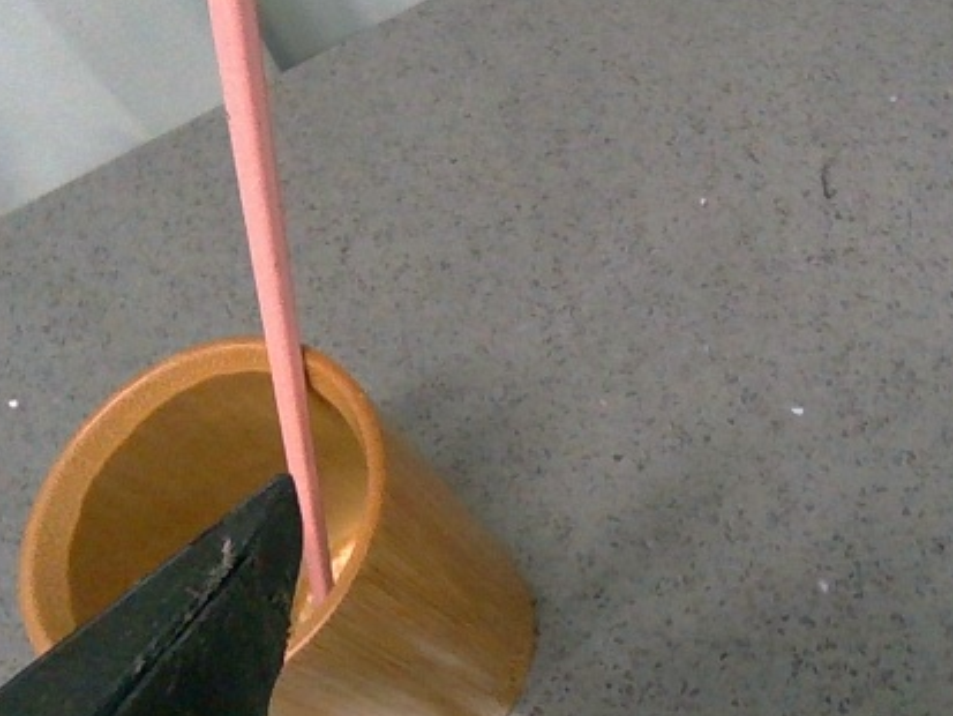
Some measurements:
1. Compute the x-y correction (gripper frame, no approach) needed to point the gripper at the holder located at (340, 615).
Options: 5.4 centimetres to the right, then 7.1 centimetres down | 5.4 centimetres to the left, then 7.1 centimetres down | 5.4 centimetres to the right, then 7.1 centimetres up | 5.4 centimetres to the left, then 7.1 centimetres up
5.4 centimetres to the left, then 7.1 centimetres down
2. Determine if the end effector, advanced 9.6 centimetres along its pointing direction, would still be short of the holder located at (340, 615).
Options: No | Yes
No
